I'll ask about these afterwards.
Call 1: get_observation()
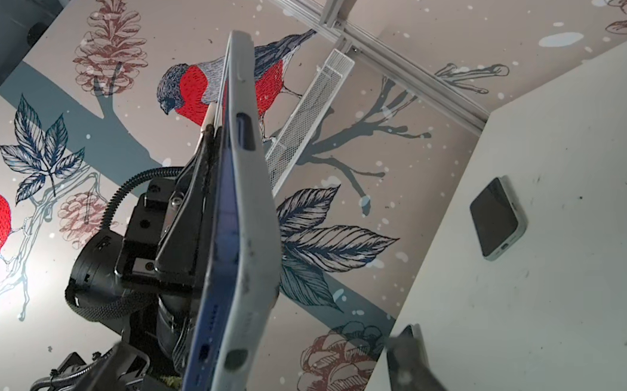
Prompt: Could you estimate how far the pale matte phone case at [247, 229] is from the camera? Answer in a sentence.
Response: Its depth is about 10.1 centimeters.

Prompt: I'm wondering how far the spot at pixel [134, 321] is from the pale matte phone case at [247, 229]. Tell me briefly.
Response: Approximately 25.4 centimeters.

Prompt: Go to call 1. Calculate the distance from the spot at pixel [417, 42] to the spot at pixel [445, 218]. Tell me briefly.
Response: Close to 35.1 centimeters.

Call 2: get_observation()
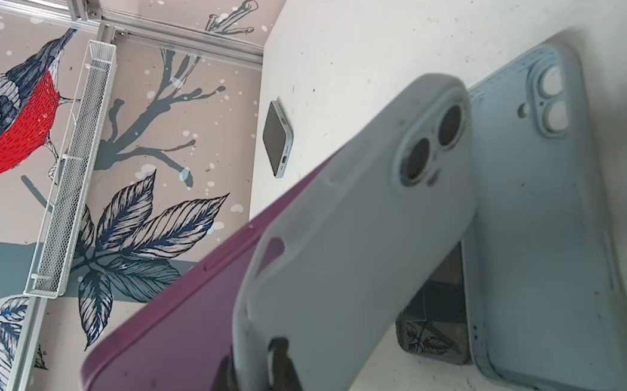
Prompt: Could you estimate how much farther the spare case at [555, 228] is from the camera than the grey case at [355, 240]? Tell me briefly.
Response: About 8.0 centimeters.

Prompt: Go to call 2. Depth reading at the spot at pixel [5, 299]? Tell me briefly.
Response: Estimated at 67.5 centimeters.

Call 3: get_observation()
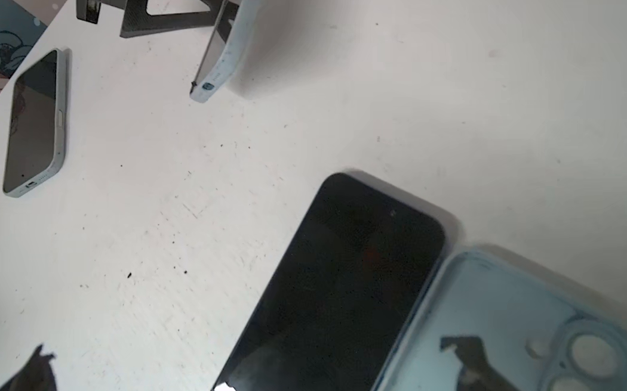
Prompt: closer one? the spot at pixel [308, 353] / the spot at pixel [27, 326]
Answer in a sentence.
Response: That's the spot at pixel [308, 353].

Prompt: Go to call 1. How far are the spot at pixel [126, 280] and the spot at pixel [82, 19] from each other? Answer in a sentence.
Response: It's about 81.9 centimeters.

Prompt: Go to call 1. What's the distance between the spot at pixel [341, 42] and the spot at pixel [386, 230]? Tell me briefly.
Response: 40.6 centimeters

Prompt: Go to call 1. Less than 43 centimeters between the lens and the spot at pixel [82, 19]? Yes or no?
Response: no

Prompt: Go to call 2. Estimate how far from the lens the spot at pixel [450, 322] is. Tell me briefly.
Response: Somewhere near 25.7 centimeters.

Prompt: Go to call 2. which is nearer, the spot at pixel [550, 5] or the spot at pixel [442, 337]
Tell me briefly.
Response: Going with the spot at pixel [550, 5].

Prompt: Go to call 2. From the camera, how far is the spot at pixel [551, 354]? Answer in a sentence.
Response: The depth is 20.3 centimeters.

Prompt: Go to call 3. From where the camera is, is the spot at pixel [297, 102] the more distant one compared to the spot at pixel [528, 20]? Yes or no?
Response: yes

